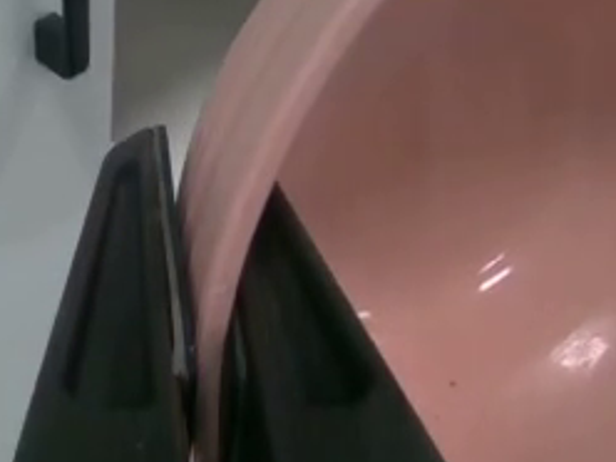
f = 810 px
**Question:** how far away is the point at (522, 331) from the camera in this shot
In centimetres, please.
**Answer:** ~17.7 centimetres

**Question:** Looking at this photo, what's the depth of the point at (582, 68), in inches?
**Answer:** ~6.5 inches

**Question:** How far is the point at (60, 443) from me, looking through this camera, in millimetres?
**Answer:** ~70 millimetres

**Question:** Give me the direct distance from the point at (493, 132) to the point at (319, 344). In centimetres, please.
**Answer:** ~9.0 centimetres

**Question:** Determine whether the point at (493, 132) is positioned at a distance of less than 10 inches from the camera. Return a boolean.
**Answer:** True

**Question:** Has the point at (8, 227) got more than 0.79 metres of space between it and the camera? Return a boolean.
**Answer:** False

